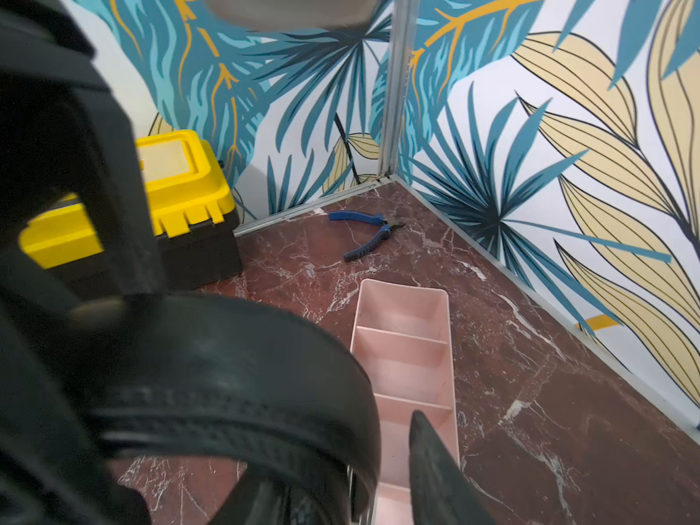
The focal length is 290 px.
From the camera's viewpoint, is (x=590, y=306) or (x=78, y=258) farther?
(x=590, y=306)

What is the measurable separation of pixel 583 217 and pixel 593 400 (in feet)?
0.75

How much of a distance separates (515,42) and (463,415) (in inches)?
19.01

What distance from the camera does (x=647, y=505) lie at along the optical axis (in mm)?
316

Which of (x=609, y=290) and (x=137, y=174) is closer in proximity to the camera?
(x=137, y=174)

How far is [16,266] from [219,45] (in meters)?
0.48

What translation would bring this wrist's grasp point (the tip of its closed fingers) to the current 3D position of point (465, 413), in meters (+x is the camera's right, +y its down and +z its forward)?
(0.144, 0.126, 0.274)

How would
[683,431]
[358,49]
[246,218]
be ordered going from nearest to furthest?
[683,431] < [358,49] < [246,218]

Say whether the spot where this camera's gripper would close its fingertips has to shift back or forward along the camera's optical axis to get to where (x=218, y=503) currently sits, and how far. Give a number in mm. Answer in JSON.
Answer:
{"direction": "forward", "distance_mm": 213}

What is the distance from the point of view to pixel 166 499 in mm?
309

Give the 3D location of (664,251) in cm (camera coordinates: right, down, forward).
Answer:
(37.8, -1.2, 35.4)

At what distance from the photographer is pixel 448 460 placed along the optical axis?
7.3 centimetres

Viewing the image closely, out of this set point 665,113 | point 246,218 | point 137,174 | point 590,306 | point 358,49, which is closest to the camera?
point 137,174

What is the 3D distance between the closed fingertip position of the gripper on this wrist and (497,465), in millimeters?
335

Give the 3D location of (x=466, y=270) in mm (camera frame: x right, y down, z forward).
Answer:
(206, 12, 524)

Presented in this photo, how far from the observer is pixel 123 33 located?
38.2 centimetres

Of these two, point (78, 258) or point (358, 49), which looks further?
point (358, 49)

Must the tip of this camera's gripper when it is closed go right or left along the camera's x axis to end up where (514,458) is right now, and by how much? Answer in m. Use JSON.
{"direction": "right", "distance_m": 0.188}

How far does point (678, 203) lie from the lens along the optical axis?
0.33m

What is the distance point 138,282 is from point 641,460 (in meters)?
0.52

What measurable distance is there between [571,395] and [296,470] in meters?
0.45

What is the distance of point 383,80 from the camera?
62.2cm

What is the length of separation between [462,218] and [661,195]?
0.980 feet

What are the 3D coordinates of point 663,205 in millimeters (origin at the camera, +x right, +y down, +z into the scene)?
(364, -62, 342)

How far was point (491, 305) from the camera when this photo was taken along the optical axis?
1.564 feet

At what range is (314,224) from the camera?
0.59 metres

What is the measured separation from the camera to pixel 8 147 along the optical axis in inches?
2.79
